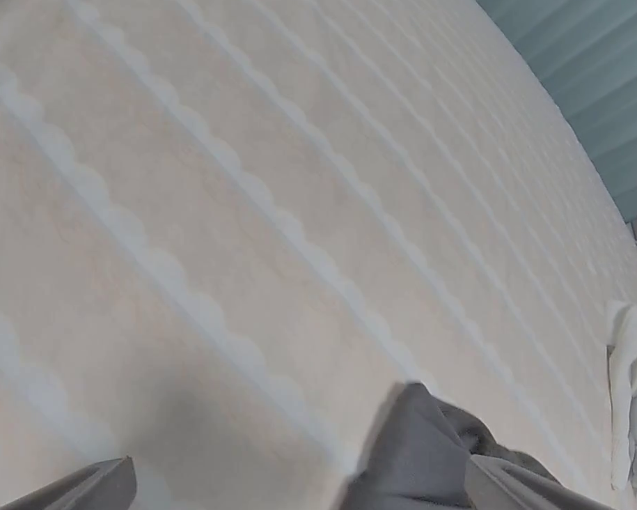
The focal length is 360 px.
What's the depth to pixel column 112, row 371? Reply in plain English. Measured from the camera, pixel column 112, row 371 is 13.4 cm away.
depth from camera for pixel column 103, row 505
Reply in plain English. The image puts pixel column 103, row 505 at a depth of 6.7 cm.
Where along the depth axis is pixel column 191, row 394, counting from the camera? Reply in plain English. The z-distance from the camera to pixel column 191, row 394 is 14.9 cm.
depth from camera for pixel column 365, row 33
Reply in plain English. Pixel column 365, row 33 lies at roughly 38.4 cm from the camera.
Which one is closer to the lens, pixel column 35, row 167 or pixel column 420, row 364, in this image? Reply in plain English. Of pixel column 420, row 364 and pixel column 35, row 167, the one nearer the lens is pixel column 35, row 167.
distance camera pixel column 293, row 317
Reply in plain English. The z-distance from the camera to pixel column 293, row 317 is 19.6 cm.
